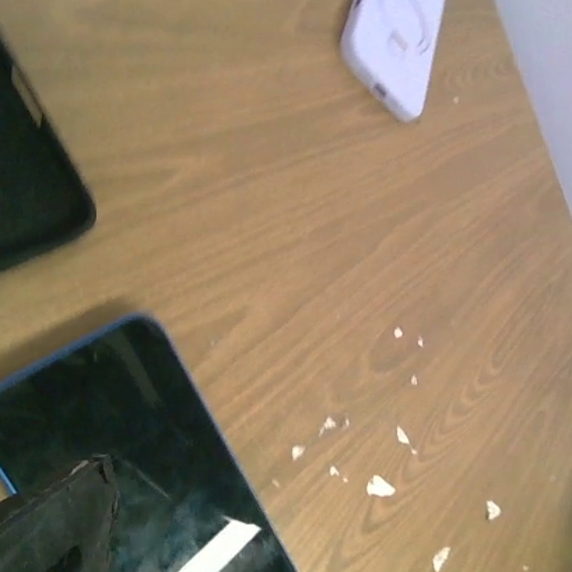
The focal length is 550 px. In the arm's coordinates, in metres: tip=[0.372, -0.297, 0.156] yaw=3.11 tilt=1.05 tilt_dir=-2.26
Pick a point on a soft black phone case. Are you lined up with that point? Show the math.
Soft black phone case: at (3, 195)
Spot straight below the gripper: (65, 484)
Error right in the image ≈ -0.037 m
Error up in the image ≈ 0.095 m
Image right, in the arm's axes = (cos(yaw), sin(yaw)) = (cos(3.11), sin(3.11)) = (-1.000, 0.032)
Image up, in the arm's axes = (-sin(yaw), cos(yaw)) = (-0.032, -1.000)
Move = error right × image right + error up × image up = -0.037 × (-1.000, 0.032) + 0.095 × (-0.032, -1.000) = (0.034, -0.096) m
Goal = tip + move = (0.372, -0.297) + (0.034, -0.096) = (0.406, -0.393) m
Length of the move = √(0.034² + (-0.096)²) = 0.102 m
Lined up (within 0.02 m)? 0.102 ≥ 0.02, so no
